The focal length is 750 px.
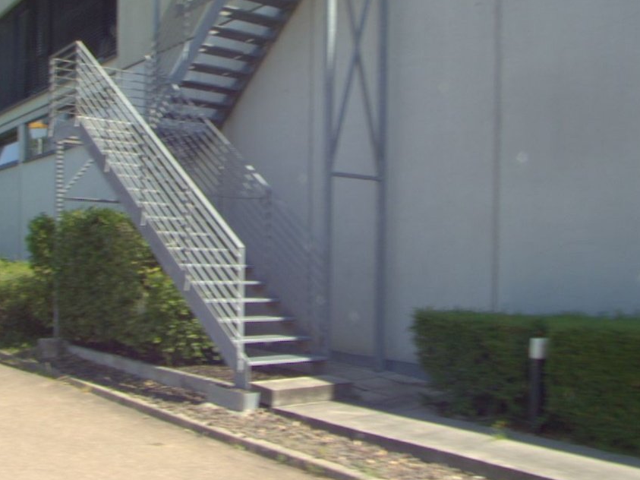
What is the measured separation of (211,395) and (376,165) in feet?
11.2

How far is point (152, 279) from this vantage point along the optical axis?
875cm

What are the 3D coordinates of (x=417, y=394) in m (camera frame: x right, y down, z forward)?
(0.96, 1.50, 7.61)

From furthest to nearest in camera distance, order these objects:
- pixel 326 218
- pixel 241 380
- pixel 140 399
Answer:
pixel 326 218
pixel 140 399
pixel 241 380

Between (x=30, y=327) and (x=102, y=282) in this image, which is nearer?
(x=102, y=282)

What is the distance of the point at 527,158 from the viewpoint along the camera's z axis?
7.54m

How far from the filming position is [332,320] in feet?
27.1

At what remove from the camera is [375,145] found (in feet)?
28.4

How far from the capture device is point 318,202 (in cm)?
980

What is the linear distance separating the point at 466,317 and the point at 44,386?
5208 millimetres

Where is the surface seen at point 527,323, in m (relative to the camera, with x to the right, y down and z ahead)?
(1.65, 0.65, 6.20)

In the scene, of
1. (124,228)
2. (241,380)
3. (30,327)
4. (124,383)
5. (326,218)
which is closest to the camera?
(241,380)

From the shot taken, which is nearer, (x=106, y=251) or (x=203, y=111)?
(x=106, y=251)

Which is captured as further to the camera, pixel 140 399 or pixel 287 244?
pixel 287 244

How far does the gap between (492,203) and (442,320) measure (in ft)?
5.58

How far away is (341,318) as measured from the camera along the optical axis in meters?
9.41

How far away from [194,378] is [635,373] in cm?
430

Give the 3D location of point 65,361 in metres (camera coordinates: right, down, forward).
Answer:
(-3.50, 1.61, 9.91)

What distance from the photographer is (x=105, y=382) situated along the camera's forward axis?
867 cm

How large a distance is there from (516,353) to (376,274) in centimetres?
306

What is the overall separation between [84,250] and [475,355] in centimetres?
556

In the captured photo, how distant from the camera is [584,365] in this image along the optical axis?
18.6 feet

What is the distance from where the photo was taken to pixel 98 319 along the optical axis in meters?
9.56
